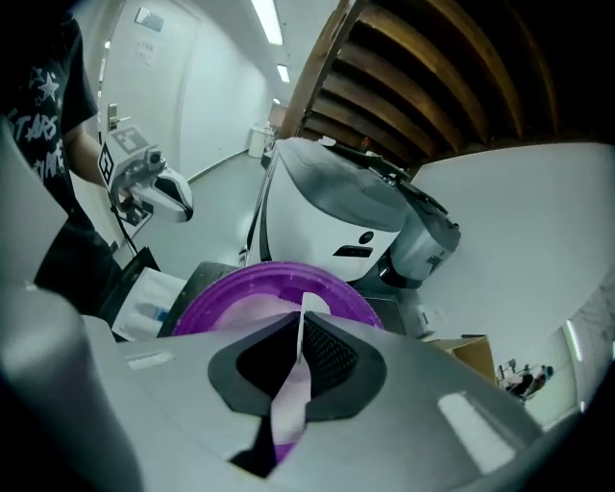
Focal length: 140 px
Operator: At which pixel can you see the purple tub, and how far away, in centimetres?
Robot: (251, 274), 12.9 cm
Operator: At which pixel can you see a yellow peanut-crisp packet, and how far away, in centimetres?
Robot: I'd need a view that shows the yellow peanut-crisp packet, and this one doesn't.
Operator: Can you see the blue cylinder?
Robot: no
